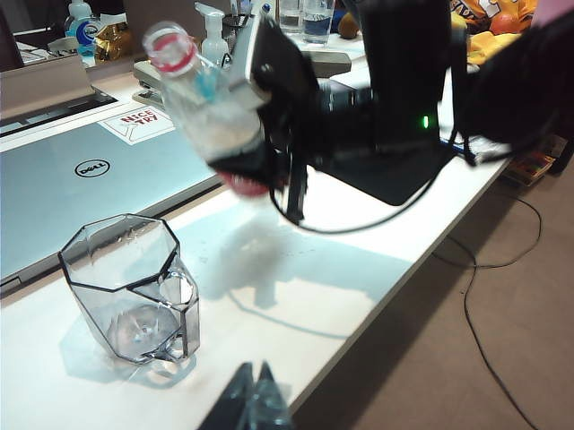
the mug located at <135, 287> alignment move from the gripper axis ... 96 millimetres left, then 92 millimetres down
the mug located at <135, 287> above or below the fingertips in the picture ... above
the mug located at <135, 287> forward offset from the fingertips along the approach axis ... 147 millimetres
